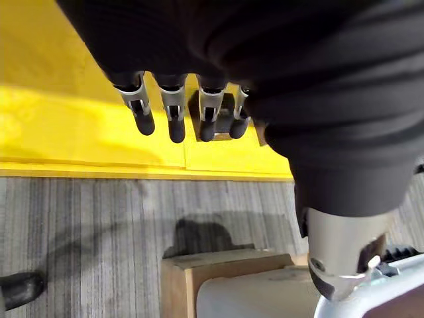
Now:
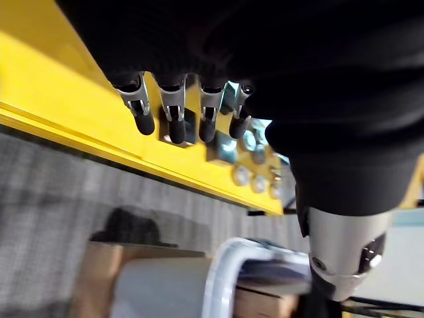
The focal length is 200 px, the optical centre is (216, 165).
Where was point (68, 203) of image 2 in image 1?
[134, 226]
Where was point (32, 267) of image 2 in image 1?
[119, 294]
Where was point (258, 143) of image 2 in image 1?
hidden
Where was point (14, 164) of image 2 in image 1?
[79, 203]
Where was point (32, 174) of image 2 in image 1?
[96, 208]
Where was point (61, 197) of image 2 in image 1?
[127, 222]
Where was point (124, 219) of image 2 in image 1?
[190, 229]
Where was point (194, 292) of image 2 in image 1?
out of view
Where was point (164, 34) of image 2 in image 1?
on the gripper
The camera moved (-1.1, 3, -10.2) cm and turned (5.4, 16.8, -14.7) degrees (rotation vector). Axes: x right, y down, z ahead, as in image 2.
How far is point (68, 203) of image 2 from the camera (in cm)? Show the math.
Same point in image 1: (134, 226)
Lens distortion: small
Corrected for the turn = (134, 226) rotated by (-5.4, -16.8, 14.7) degrees = (29, 225)
Parallax in x = 29 - 68 = -39 px
Pixels from centre = 29 - 216 = -187 px
Depth = (focal length × move right - pixels from centre × move ahead) / parallax = (200 × (-1.1) - (-187) × (-10.2)) / (-39) = (-220 - 1907.4) / (-39) = -2127.4 / (-39) = 54.5 cm
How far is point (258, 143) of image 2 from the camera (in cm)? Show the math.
Same point in image 1: hidden, so can't triangulate
Depth ≈ 89.5 cm
